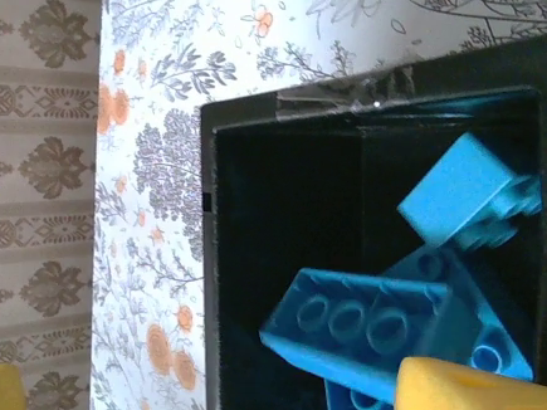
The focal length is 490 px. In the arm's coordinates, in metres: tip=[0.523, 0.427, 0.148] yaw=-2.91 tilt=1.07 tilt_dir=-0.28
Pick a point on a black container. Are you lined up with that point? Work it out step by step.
Black container: at (301, 108)
Going straight down, the gripper lands at: (433, 325)
Offset right in the picture ≈ -0.020 m
Offset up in the picture ≈ 0.059 m
Picture right, in the arm's axes = (cos(yaw), sin(yaw)) = (cos(-2.91), sin(-2.91)) = (-0.973, -0.230)
Picture up, in the arm's axes = (-sin(yaw), cos(yaw)) = (0.230, -0.973)
Move = offset right · picture right + offset up · picture up = -0.020 · (-0.973, -0.230) + 0.059 · (0.230, -0.973) = (0.033, -0.053) m
New position = tip + move = (0.523, 0.427) + (0.033, -0.053) = (0.556, 0.374) m
Distance to move = √(0.033² + (-0.053)²) = 0.062 m
Lined up (within 0.02 m)? 0.062 ≥ 0.02, so no
